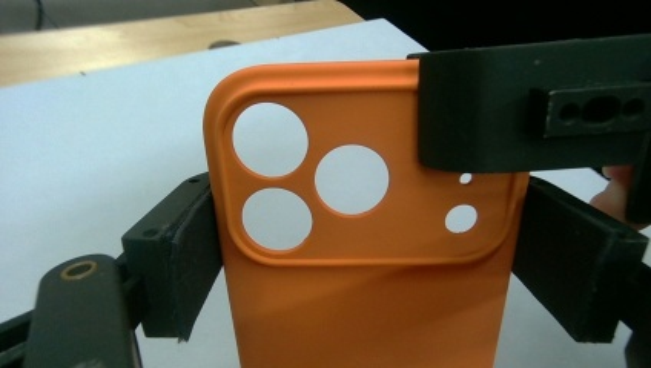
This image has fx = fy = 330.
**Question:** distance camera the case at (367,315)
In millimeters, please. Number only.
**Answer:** 83

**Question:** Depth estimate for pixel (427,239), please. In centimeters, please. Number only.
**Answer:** 7.4

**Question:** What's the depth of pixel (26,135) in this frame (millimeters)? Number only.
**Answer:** 225

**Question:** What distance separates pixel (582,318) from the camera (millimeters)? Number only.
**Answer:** 62

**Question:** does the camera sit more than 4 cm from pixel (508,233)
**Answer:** yes

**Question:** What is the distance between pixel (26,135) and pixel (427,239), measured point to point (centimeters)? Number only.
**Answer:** 27.6

